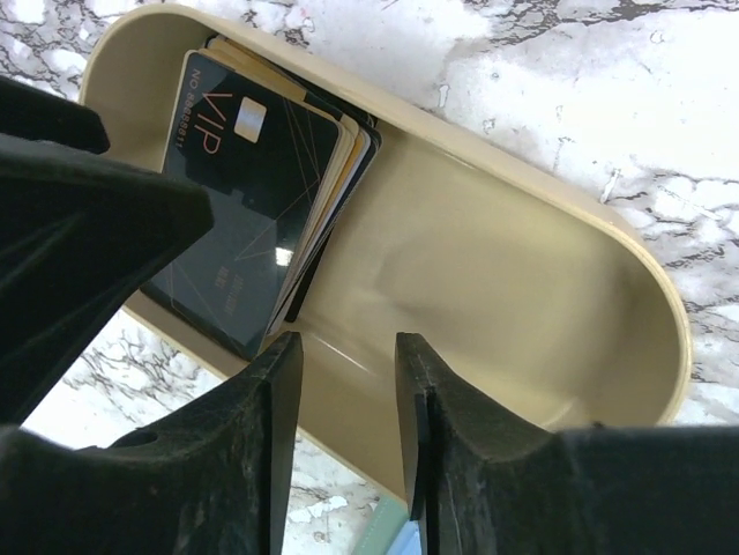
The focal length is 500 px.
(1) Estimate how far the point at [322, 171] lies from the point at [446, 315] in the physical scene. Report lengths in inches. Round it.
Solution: 3 in.
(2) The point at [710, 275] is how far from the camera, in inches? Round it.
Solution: 6 in.
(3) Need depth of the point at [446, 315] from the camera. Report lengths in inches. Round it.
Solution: 7 in.
